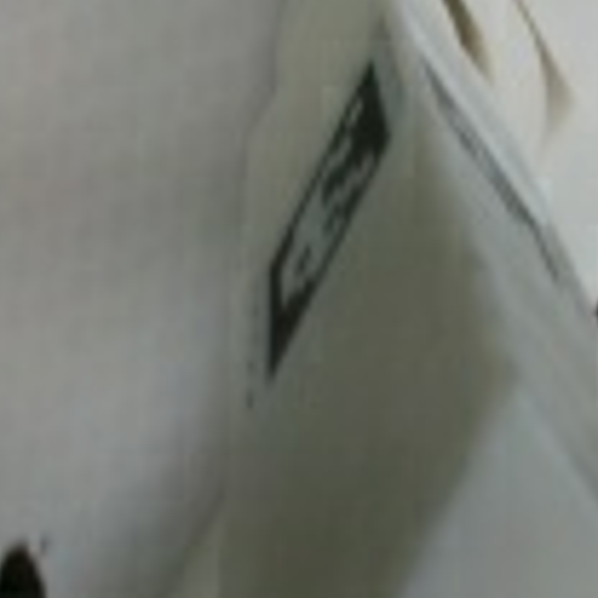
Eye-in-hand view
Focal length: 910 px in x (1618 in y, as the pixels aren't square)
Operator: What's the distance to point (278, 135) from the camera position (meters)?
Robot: 0.137 meters
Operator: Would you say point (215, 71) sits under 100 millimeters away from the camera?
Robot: Nope
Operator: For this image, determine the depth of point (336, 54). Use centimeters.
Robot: 12.6 centimeters
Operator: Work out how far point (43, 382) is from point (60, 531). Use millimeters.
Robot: 20 millimeters
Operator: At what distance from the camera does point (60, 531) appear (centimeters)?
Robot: 20.1 centimeters
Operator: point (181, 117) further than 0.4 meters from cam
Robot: Nope
